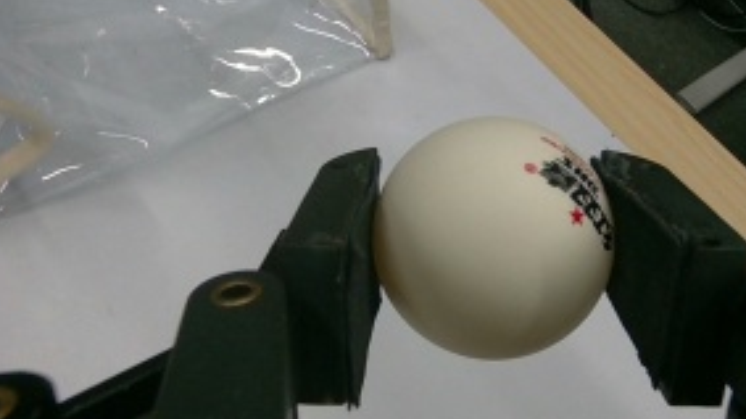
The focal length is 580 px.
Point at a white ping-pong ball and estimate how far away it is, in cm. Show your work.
Position in the image: (491, 220)
Opposite edges: (494, 119), (494, 357)
Apparent size = 357 − 119 = 238 px
Real size ≈ 3.6 cm
Depth = focal length × real size / apparent size = 580 × 3.6 / 238 = 8.8 cm
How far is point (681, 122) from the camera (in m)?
0.436
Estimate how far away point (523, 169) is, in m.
0.083
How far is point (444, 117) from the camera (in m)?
0.352
